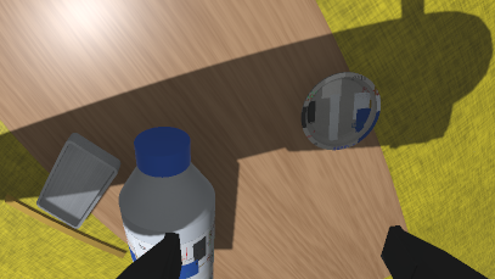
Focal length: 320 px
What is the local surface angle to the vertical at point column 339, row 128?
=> 89 degrees
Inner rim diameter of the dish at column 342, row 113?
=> 0.048 m
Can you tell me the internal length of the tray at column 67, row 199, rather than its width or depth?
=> 0.073 m
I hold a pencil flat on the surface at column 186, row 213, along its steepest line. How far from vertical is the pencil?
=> 45 degrees
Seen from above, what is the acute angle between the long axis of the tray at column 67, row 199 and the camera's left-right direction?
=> 49 degrees
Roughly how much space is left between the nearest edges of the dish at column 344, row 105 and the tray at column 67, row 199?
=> 0.121 m
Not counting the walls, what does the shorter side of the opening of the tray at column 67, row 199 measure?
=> 0.035 m
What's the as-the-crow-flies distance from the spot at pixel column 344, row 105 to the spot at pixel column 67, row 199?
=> 0.210 m
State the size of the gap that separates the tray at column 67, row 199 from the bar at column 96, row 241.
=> 0.014 m
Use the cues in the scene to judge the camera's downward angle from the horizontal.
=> 58 degrees
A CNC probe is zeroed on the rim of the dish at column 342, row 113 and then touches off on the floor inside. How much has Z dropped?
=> 0.006 m
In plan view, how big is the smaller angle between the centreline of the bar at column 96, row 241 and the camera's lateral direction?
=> 34 degrees
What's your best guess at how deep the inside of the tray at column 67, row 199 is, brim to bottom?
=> 0.008 m
